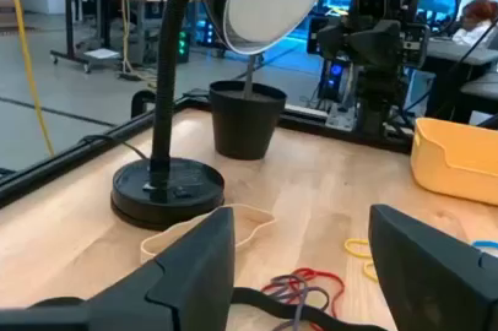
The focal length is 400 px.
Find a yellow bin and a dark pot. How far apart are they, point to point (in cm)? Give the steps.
Yellow bin: at (474, 177), depth: about 56.3 cm
Dark pot: at (244, 118), depth: about 56.3 cm
Gap in the image plane: about 33.7 cm
Depth gap = 56.3 - 56.3 = 0.0 cm
Straight-line distance = sqrt(gap in the image plane^2 + depth gap^2) = sqrt(33.7^2 + 0.0^2) = 33.7 cm
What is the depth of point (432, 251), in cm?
7.6
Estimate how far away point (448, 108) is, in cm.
115.0
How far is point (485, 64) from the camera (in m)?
1.227
